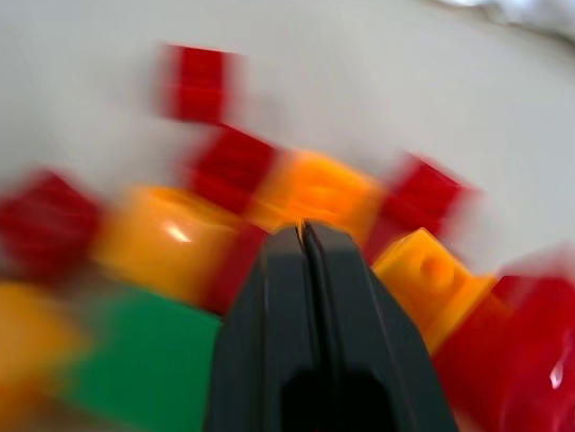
At what distance from the camera does the spot at (383, 293) appear?
Answer:
~7.1 centimeters.
At what distance from the camera does the spot at (150, 240) appear?
Answer:
~13.5 centimeters.
At what distance from the camera does the spot at (352, 243) appear?
Answer:
~8.0 centimeters.
At what distance from the camera does the spot at (366, 229) appear?
Answer:
~15.9 centimeters.
At what distance from the camera does the spot at (221, 153) appear?
Answer:
~17.2 centimeters.
At what distance from the camera does the spot at (161, 251) appear?
Answer:
~13.4 centimeters.
Measure the straight-line distance from the spot at (366, 229) to the spot at (161, 251).
Answer:
~7.5 centimeters.
What's the range from the camera to the spot at (375, 197)?
Answer:
~17.2 centimeters.
